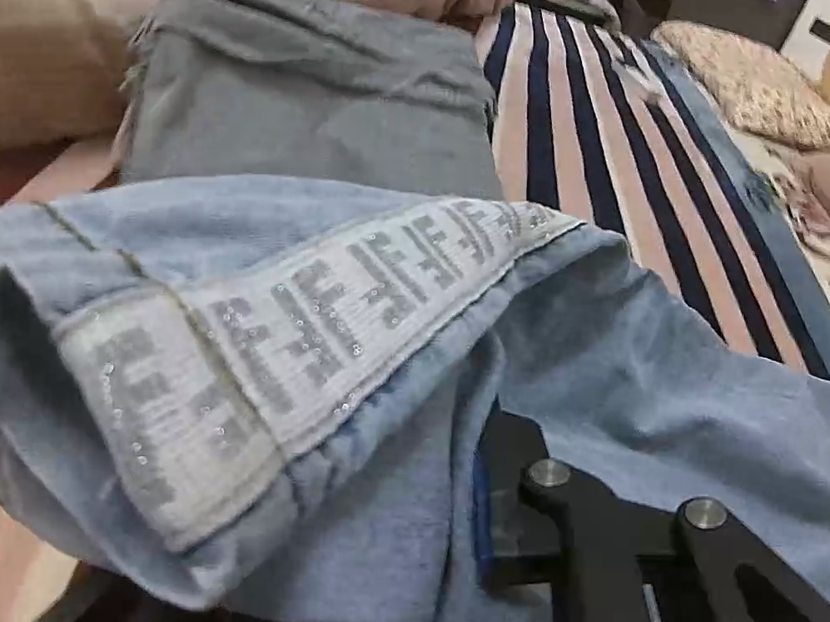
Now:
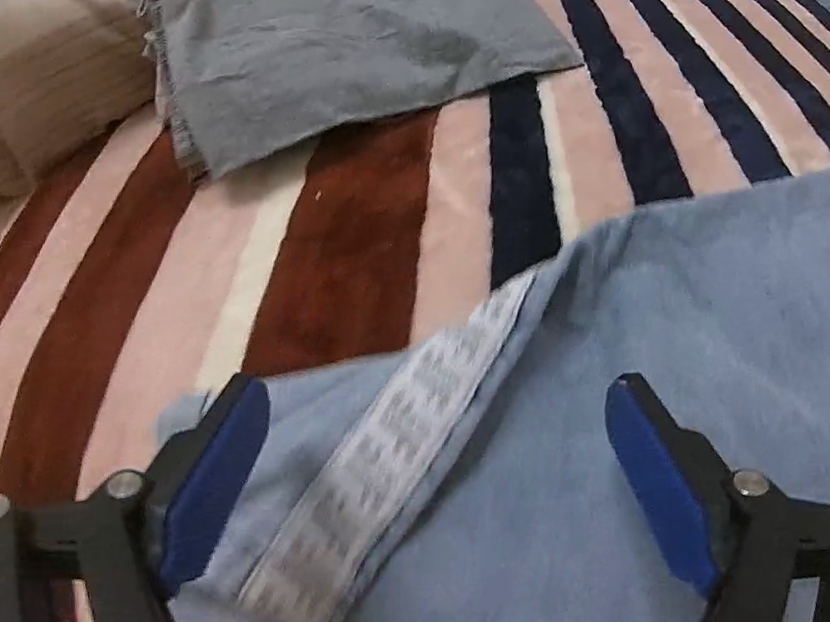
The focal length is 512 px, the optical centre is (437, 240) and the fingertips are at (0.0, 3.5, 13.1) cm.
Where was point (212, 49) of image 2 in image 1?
[181, 140]
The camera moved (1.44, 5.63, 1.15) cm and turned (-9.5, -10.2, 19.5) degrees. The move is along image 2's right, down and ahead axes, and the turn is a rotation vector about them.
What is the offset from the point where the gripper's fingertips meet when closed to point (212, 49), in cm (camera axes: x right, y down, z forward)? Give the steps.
Match in image 1: (181, 140)
Lens distortion: too large to triangulate
Depth by eye ≈ 27.0 cm
Right of the camera ≈ -13.5 cm
Down from the camera ≈ -11.5 cm
From the fingertips = (right, down, depth) − fingertips = (-13.5, -11.5, 27.0) − (0.0, 3.5, 13.1) = (-13.5, -15.0, 13.9) cm
Would closing now pinch that exact spot? no
